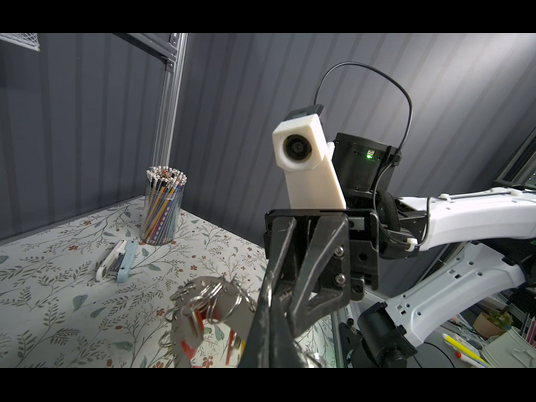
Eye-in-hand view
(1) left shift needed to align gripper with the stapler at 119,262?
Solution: Yes.
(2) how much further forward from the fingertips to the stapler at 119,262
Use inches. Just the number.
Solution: 9.6
